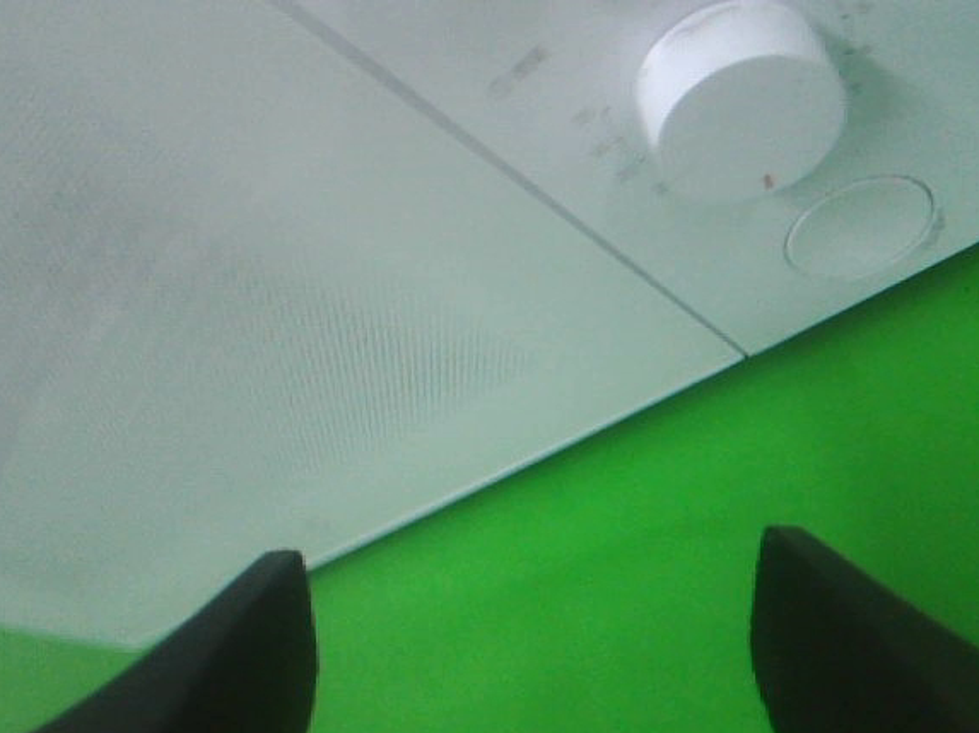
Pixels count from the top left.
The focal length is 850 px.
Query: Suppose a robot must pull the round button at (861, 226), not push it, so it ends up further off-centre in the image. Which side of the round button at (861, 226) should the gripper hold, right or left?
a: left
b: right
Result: b
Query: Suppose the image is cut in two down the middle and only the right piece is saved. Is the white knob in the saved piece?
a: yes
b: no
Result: a
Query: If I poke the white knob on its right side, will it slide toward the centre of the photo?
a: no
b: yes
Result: b
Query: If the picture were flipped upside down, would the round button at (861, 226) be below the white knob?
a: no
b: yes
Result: a
